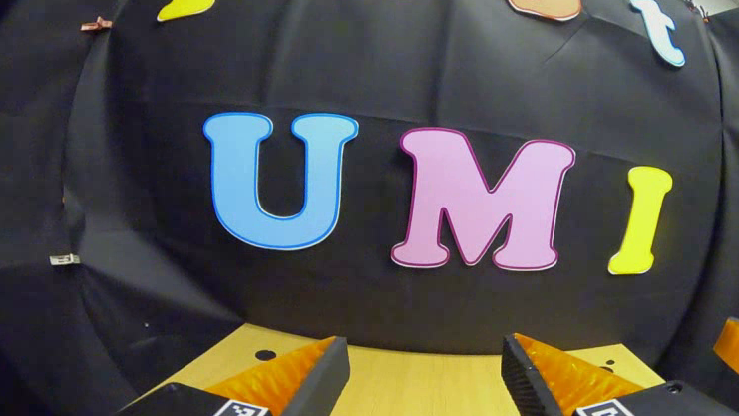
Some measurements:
Prompt: If I'm looking through this camera, how far away is the spot at pixel x=251, y=404?
Response: Roughly 0.08 meters

Prompt: If you stretched a string from the spot at pixel x=523, y=25 straight to the spot at pixel x=482, y=1, how long would it be?
Response: Roughly 0.11 meters

Prompt: Less than 0.29 meters from the camera: is that where the spot at pixel x=584, y=52 is? Yes or no?
Response: No

Prompt: What's the as-the-crow-flies distance from the spot at pixel x=265, y=241 to the spot at pixel x=607, y=171?
Response: Roughly 0.74 meters

Prompt: Along the viewing direction, how far away is the spot at pixel x=482, y=1?
Response: Roughly 0.53 meters

Prompt: nearer the camera? the spot at pixel x=473, y=60 or the spot at pixel x=265, y=241
Response: The spot at pixel x=473, y=60

